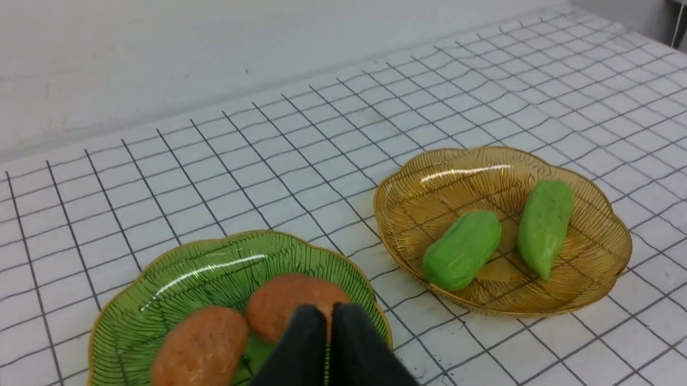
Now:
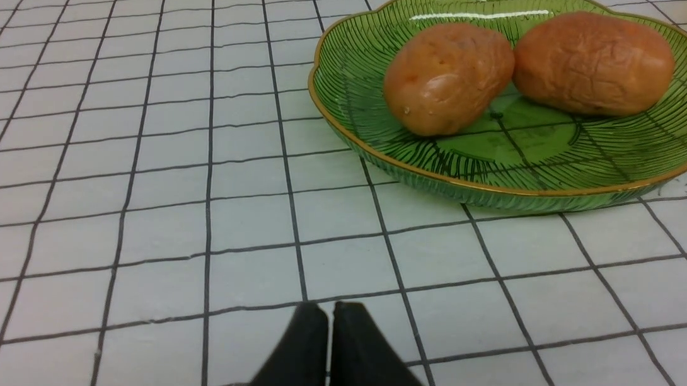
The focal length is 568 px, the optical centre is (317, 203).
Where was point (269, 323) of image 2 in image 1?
out of view
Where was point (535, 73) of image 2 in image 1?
[263, 336]
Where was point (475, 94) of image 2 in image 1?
[221, 376]
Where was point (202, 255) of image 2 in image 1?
out of view
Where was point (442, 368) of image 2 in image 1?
out of view
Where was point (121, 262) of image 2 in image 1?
out of view
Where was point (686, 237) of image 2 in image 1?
out of view
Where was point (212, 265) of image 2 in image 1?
out of view
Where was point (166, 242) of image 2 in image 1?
out of view
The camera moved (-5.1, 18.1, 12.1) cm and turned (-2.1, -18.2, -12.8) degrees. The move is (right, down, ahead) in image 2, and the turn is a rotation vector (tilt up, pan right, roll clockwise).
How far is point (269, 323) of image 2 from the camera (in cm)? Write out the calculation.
In image 1: out of view, so can't triangulate
Estimated depth ≈ 26.6 cm
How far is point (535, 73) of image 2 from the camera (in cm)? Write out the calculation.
In image 1: (263, 336)
Lens distortion: small
With the camera's turn undone = (263, 336) rotated by (2.1, 18.2, 12.8) degrees = (417, 321)
Parallax in y = 321 − 73 = 248 px
Pixels from centre = 321 − 203 = 118 px
Depth = (focal length × move down − pixels from centre × move ahead) ÷ parallax = (568 × 18.1 − 118 × 12.1) ÷ 248 = (10280.8 − 1427.8) ÷ 248 = 8853 ÷ 248 = 35.7 cm
